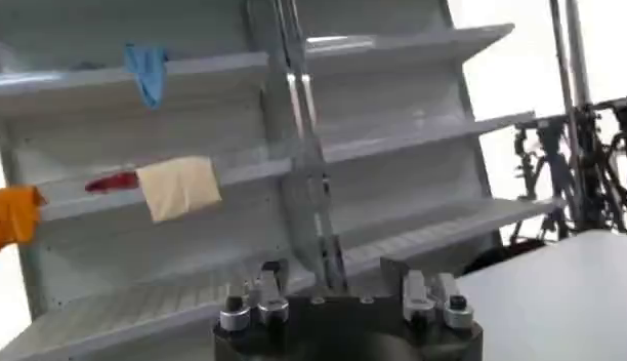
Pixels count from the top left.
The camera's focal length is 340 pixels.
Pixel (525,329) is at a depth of 0.46 m.
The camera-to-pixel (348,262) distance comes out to 1.10 m.
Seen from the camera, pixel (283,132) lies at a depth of 1.10 m.
